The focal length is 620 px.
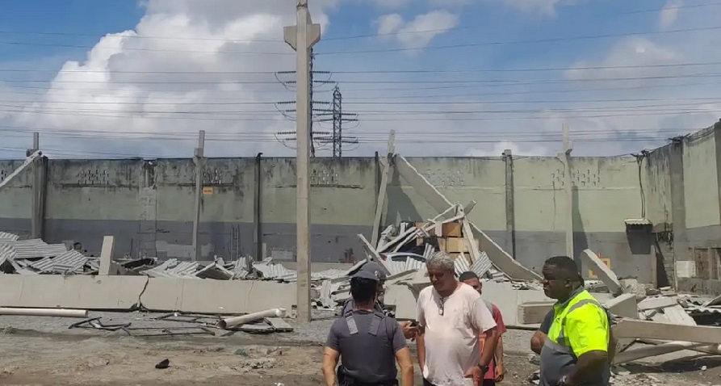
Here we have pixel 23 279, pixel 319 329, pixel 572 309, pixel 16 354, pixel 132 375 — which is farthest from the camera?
pixel 23 279

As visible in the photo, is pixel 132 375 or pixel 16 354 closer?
pixel 132 375

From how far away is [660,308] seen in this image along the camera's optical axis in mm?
11602

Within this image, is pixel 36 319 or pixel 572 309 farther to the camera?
pixel 36 319

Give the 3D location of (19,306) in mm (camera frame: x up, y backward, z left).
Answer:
(-2679, -14727, 8047)

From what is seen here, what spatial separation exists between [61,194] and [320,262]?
12.2 metres

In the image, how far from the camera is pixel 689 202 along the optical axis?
21.5 m

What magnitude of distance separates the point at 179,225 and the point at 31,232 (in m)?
6.72

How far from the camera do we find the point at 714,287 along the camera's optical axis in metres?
19.4

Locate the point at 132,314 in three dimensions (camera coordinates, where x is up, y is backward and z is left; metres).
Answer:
(-2.78, -14.28, 5.21)

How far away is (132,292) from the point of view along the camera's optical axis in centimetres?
1471

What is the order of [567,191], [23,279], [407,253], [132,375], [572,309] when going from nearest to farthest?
[572,309]
[132,375]
[23,279]
[407,253]
[567,191]

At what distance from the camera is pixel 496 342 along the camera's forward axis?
4289mm

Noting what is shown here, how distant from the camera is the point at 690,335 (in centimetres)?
845

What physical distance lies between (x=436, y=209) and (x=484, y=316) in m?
21.7

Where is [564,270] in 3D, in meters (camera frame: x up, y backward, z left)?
(-0.46, -3.70, -1.21)

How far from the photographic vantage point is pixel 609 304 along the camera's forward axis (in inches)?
414

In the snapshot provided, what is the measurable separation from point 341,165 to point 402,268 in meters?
9.86

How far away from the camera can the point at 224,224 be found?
2731cm

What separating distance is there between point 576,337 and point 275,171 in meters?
24.4

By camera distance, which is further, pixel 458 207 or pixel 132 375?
pixel 458 207

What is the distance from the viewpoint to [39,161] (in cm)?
2797

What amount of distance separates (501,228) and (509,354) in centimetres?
1670
